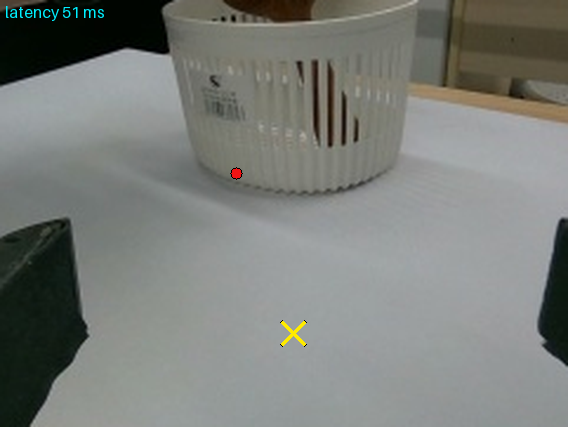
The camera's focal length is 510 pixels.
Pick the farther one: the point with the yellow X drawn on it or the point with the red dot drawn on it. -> point with the red dot drawn on it
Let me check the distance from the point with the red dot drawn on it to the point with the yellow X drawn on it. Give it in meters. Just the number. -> 0.131
